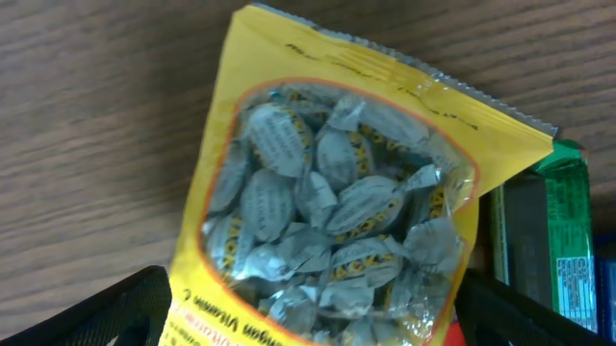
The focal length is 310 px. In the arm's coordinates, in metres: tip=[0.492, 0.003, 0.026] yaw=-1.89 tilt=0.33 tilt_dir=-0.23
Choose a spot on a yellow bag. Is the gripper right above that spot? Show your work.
Yellow bag: at (336, 192)
Where the gripper would land: (307, 277)
Error right in the picture ≈ 0.009 m
Error up in the picture ≈ 0.027 m
Picture right, in the arm's axes = (cos(yaw), sin(yaw)) = (cos(-1.89), sin(-1.89)) = (-0.314, -0.949)
Picture up, in the arm's axes = (-sin(yaw), cos(yaw)) = (0.949, -0.314)
Move = error right × picture right + error up × picture up = 0.009 × (-0.314, -0.949) + 0.027 × (0.949, -0.314) = (0.023, -0.017) m
New position = tip + move = (0.492, 0.003) + (0.023, -0.017) = (0.515, -0.014) m
Distance to move = √(0.023² + (-0.017)²) = 0.029 m
Lined up (within 0.02 m)? 0.029 ≥ 0.02, so no
